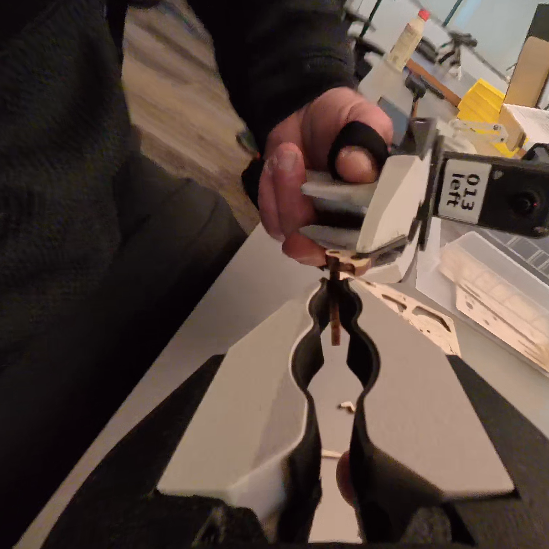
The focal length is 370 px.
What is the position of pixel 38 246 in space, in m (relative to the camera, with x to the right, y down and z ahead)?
(-0.102, -0.009, 0.188)

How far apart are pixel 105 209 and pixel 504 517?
0.237 m

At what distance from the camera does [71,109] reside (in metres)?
0.193

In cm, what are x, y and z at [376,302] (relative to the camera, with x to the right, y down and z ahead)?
(3.3, 1.0, 11.2)

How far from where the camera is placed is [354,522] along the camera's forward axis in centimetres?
21.1

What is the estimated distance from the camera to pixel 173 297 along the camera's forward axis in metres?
0.290

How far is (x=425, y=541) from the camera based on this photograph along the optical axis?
4.8 centimetres

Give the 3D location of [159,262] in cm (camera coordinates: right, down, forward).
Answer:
(-8.5, -0.4, 30.7)

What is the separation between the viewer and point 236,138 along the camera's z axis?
6.527 feet

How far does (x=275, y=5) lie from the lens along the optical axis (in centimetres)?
27.5

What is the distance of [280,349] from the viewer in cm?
9.5

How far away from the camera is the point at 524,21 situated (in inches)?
150.90

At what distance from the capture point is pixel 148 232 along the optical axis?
0.325 meters
